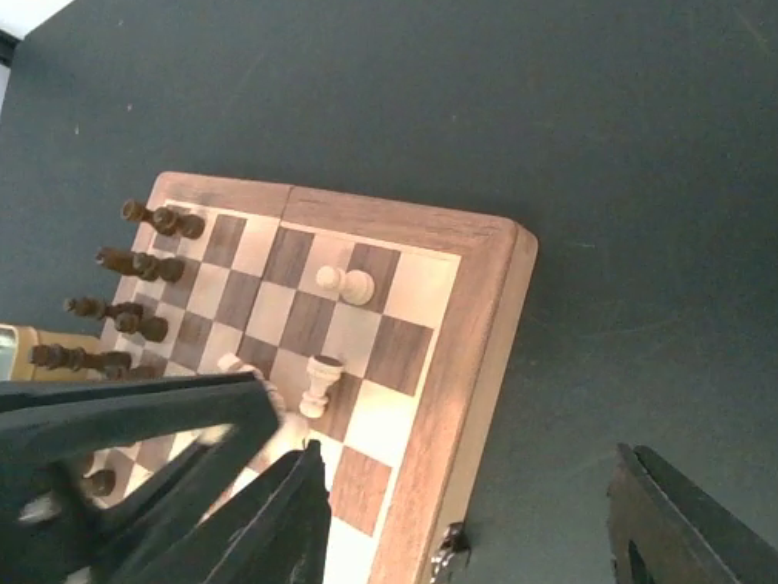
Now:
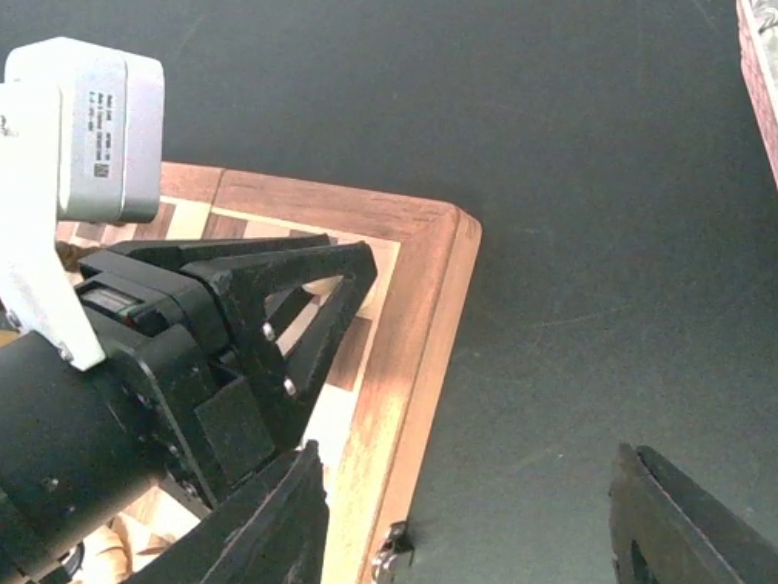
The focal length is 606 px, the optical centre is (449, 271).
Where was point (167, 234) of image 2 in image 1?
[238, 247]
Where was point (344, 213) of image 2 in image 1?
[407, 227]
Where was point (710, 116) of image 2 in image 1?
[763, 135]
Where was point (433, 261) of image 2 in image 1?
[492, 273]
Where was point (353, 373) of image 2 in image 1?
[415, 379]
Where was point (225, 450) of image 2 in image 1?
hidden
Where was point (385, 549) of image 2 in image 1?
[444, 547]
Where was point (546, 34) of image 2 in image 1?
[600, 57]
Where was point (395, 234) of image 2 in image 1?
[455, 248]
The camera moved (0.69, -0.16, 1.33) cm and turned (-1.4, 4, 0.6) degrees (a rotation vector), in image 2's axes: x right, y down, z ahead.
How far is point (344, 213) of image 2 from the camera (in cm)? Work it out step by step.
In image 1: (407, 227)
Lens distortion: small
Corrected for the turn = (407, 227) rotated by (1.4, -4, -0.6) degrees = (364, 212)
Disparity in x = 364 - 344 = 20 px
Pixels from centre = 364 - 449 = -85 px
Depth = (focal length * move right - pixels from centre * move ahead) / disparity = (606 * 0.69 - (-85) * 1.33) / 20 = (418.14 - (-113.05)) / 20 = 531.19 / 20 = 26.6 cm
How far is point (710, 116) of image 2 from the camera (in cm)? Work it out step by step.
In image 1: (763, 135)
Lens distortion: small
Corrected for the turn = (763, 135) rotated by (1.4, -4, -0.6) degrees = (711, 121)
Disparity in y = 121 - 116 = 5 px, too small to triangulate
Estimated depth ~ 22.7 cm
